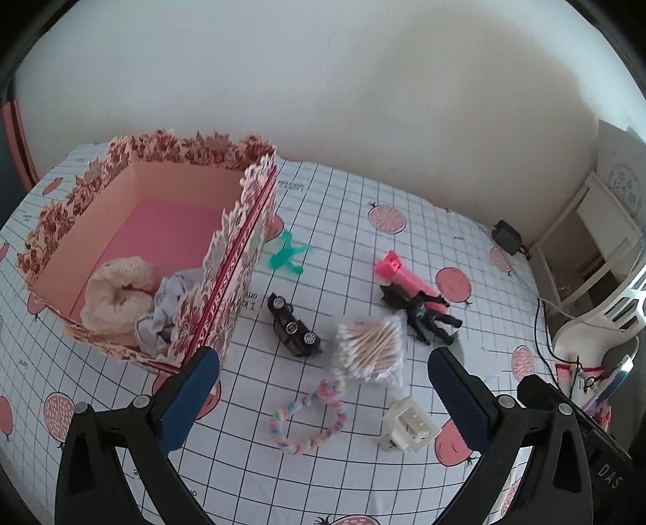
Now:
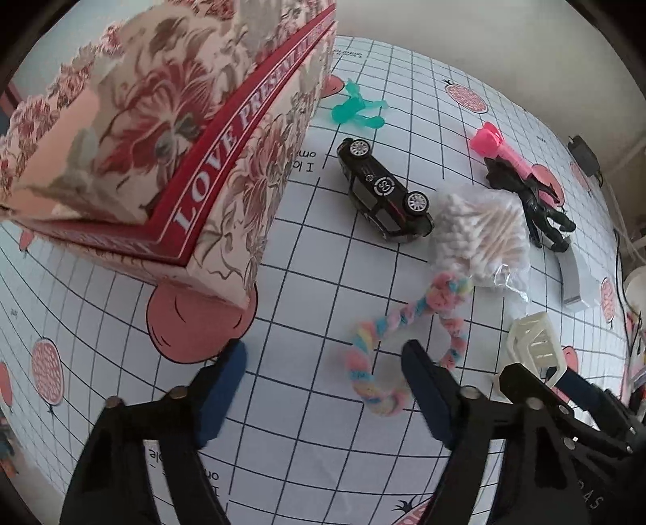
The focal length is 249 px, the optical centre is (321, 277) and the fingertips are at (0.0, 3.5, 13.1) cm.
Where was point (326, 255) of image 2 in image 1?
[260, 365]
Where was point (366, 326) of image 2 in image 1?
[281, 407]
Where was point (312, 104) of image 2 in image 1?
[255, 261]
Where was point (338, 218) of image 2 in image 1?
[268, 342]
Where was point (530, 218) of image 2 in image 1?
[417, 325]
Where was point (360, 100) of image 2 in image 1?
[290, 249]
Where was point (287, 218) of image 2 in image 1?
[238, 341]
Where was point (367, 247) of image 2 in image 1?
[285, 361]
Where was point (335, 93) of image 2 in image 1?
[275, 237]
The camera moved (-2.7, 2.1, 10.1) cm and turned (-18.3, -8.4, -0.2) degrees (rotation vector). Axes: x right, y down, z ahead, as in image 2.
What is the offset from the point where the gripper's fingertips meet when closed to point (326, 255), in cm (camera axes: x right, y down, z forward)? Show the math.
In image 1: (260, 365)
Lens distortion: too large to triangulate
Depth ≈ 13.8 cm
Right of the camera = (x − centre x) × depth / focal length = (326 − 321) × 13.8 / 249 = 0.3 cm
Down from the camera = (y − centre y) × depth / focal length = (255 − 277) × 13.8 / 249 = -1.2 cm
Offset = (right, down, depth) − fingertips = (0.3, -1.2, 13.8) − (0.0, 3.5, 13.1) = (0.3, -4.7, 0.7) cm
Between the fingers? no
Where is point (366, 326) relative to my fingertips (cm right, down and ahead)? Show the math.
In image 1: (281, 407)
Lens distortion: too large to triangulate
Depth ≈ 12.7 cm
Right of the camera = (x − centre x) × depth / focal length = (366 − 321) × 12.7 / 249 = 2.3 cm
Down from the camera = (y − centre y) × depth / focal length = (326 − 277) × 12.7 / 249 = 2.5 cm
Offset = (right, down, depth) − fingertips = (2.3, 2.5, 12.7) − (0.0, 3.5, 13.1) = (2.3, -1.0, -0.4) cm
Between the fingers? maybe
